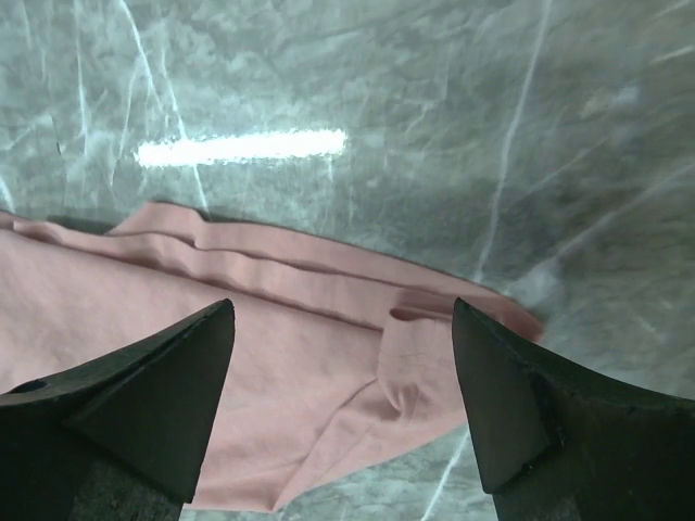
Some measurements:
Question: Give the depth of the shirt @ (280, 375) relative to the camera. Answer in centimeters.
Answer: Roughly 22.4 cm.

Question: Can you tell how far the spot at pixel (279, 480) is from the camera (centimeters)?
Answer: Roughly 24.4 cm.

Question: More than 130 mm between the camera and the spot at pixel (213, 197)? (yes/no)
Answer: Yes.

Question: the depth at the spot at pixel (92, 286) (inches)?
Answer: Roughly 8.7 in.

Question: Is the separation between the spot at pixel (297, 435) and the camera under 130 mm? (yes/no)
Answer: No.

